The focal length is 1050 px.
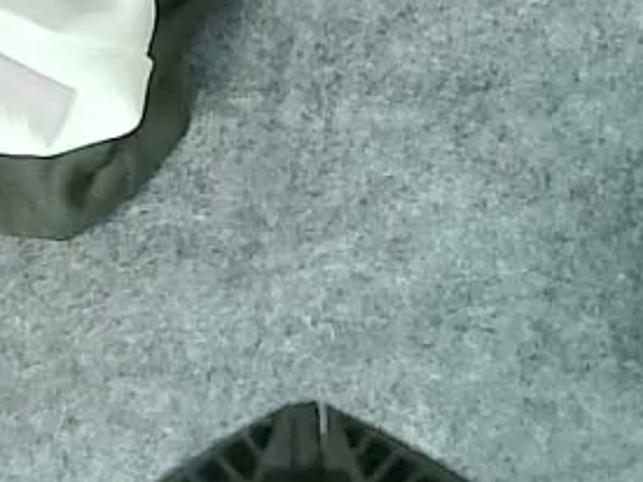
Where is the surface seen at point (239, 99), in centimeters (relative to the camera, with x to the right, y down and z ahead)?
(-1.8, -3.1, 23.6)

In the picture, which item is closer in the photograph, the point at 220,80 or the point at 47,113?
the point at 47,113

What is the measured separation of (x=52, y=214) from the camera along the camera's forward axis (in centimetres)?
22.5

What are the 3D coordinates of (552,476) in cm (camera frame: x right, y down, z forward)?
(4.8, 4.9, 21.7)

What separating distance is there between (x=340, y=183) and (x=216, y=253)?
0.104ft

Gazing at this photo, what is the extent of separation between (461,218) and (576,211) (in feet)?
0.079

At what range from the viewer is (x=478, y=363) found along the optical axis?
0.727 feet

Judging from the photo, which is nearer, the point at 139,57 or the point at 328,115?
the point at 139,57

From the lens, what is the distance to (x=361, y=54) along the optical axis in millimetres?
231

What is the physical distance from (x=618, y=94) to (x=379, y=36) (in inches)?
2.08

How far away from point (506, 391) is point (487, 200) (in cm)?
4.1

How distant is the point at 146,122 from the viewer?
0.746 ft

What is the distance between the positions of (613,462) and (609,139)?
0.221ft

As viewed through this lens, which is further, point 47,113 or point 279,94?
point 279,94

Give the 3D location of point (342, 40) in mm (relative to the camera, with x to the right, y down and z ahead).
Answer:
(5, -44, 232)

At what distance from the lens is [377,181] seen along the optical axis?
229mm

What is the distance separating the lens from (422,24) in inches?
8.99

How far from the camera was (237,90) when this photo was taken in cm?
23.6

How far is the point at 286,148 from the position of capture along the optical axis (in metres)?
0.233

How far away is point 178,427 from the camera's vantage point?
0.770 ft

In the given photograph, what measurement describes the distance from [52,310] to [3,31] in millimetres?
80
